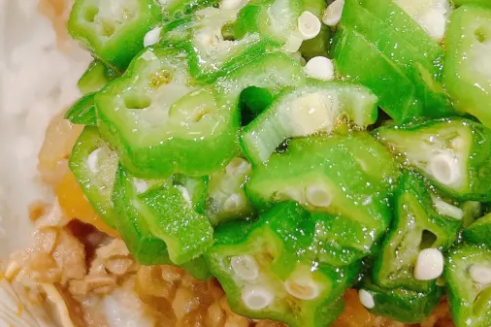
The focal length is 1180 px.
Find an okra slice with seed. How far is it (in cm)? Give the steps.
Pixel: (333, 186)
Opposite edges: (257, 165), (389, 210)
Size in the image = √((389 − 257)² + (210 − 165)²) = 139 px
True size ≈ 2.1 cm
Depth = focal length × true size ÷ size in the image = 1180 × 2.1 ÷ 139 = 17.8 cm
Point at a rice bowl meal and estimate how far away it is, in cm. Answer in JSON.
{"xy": [356, 127], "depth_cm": 18.7}
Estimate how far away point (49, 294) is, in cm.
20.3
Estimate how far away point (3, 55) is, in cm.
22.3
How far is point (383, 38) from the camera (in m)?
0.189
